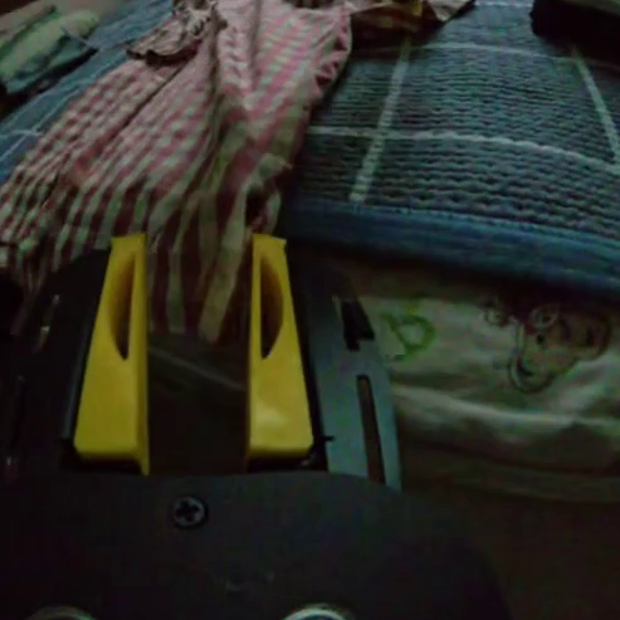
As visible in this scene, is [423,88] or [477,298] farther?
[423,88]

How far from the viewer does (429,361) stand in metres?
0.170

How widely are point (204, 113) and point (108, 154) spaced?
106 millimetres

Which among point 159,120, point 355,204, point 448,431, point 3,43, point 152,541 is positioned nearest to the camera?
point 152,541

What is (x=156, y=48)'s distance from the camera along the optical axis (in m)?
0.399

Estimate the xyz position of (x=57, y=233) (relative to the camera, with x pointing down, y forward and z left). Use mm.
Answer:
(-63, 256, 226)

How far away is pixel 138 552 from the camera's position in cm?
4.2

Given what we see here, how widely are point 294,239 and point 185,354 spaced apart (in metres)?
0.095

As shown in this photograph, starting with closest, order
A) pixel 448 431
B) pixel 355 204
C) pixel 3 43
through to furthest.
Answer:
pixel 448 431 < pixel 355 204 < pixel 3 43

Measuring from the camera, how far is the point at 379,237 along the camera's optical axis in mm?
195

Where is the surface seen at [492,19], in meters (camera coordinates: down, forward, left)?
(-0.312, 0.303, -0.241)

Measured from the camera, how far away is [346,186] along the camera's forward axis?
0.218 metres

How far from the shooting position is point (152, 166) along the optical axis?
0.252 meters

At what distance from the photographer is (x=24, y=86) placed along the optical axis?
0.504 meters

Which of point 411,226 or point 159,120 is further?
point 159,120

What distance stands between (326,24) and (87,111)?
0.331m

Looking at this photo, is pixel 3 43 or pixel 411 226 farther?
pixel 3 43

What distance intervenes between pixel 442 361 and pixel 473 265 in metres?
0.051

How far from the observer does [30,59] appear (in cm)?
55.4

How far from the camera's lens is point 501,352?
162 millimetres

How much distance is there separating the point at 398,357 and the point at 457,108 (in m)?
0.195

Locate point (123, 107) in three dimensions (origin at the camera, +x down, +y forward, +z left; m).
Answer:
(-0.229, 0.317, 0.205)

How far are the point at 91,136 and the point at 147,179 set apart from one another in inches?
5.70
